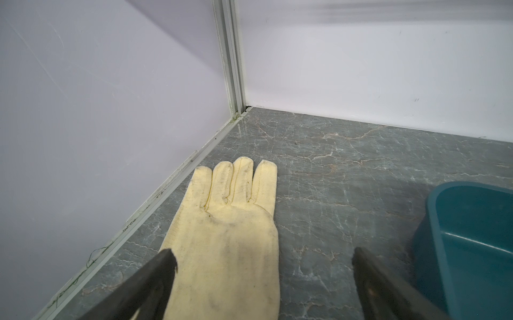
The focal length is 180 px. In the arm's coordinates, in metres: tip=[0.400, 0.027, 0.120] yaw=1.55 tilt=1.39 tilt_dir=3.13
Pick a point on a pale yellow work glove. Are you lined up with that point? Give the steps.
Pale yellow work glove: pixel (228, 235)
Where the gripper would land if it went straight down: below the image
Gap right in the image ≈ -0.041 m
Gap up in the image ≈ 0.072 m
Image right, in the arm's axes = (cos(yaw), sin(yaw)) = (cos(1.55), sin(1.55)) = (0.021, 1.000)
Image up, in the arm's axes = (-sin(yaw), cos(yaw)) = (-1.000, 0.021)
Move = gap right · image right + gap up · image up = -0.041 · (0.021, 1.000) + 0.072 · (-1.000, 0.021) = (-0.073, -0.039) m
Goal = tip + move = (0.400, 0.027) + (-0.073, -0.039) = (0.327, -0.012) m
Length of the move = √((-0.073)² + (-0.039)²) = 0.083 m
Lined up (within 0.02 m)? 0.083 ≥ 0.02, so no
